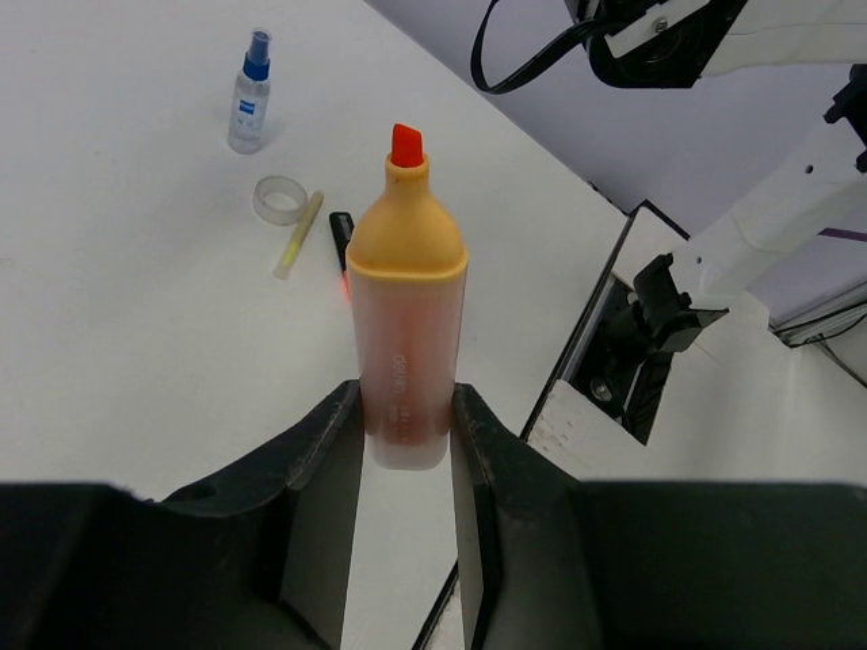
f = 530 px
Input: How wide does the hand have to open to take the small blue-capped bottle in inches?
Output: 1.2 inches.
